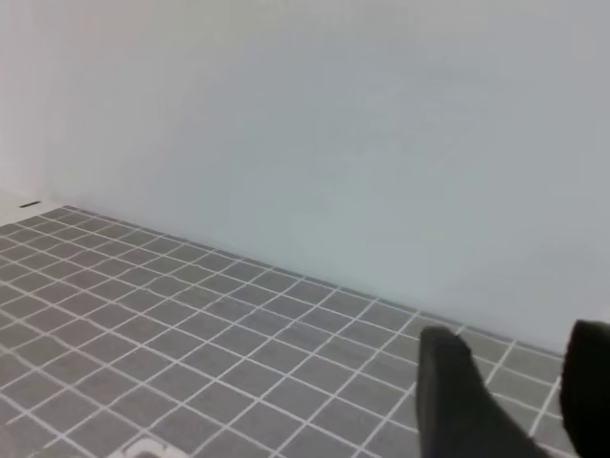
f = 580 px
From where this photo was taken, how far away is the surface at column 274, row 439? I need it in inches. 17 inches
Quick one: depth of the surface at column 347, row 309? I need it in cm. 61 centimeters
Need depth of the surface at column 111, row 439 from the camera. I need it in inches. 17 inches
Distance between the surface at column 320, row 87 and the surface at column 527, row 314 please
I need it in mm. 302 millimeters
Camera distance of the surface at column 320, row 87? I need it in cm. 60 centimeters
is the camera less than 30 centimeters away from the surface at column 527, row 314 No
